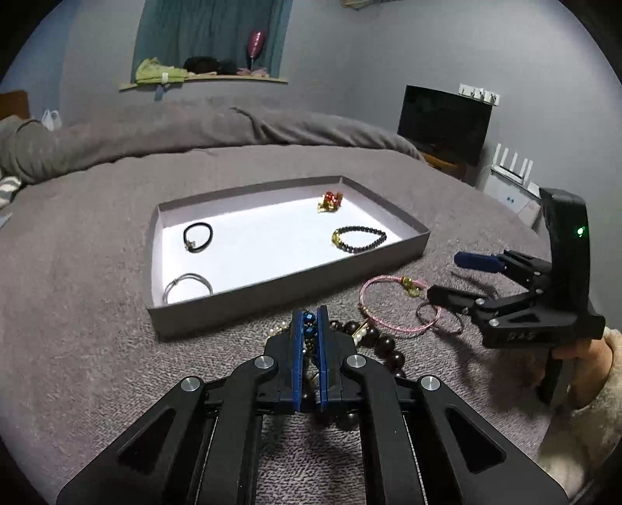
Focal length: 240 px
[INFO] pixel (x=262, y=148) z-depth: 659 mm
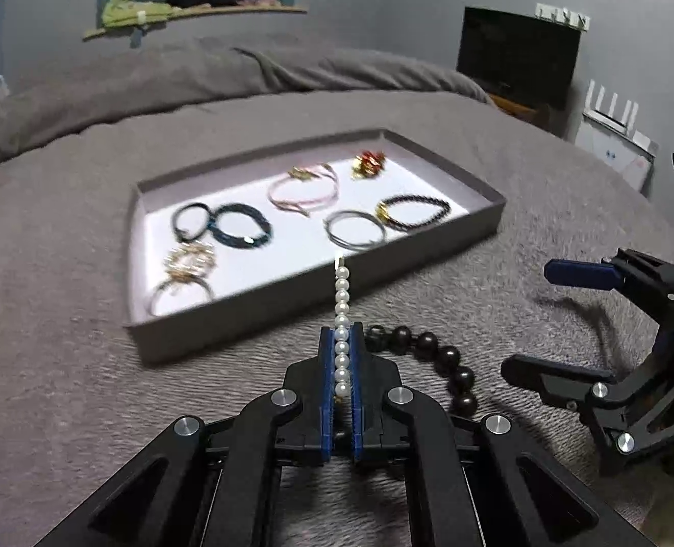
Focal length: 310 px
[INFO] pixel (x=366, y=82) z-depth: 726 mm
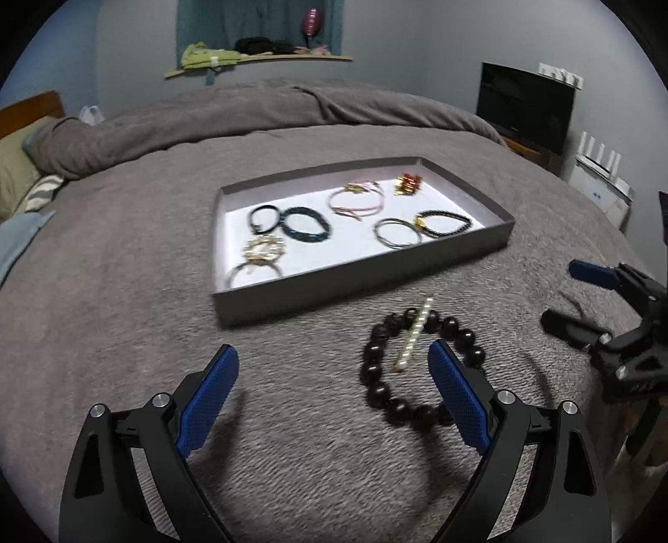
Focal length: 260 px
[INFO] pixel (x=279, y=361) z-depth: 151 mm
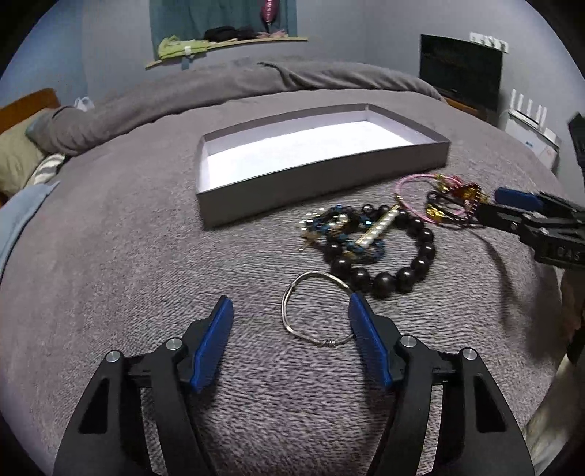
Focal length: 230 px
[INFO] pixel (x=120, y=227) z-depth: 202 mm
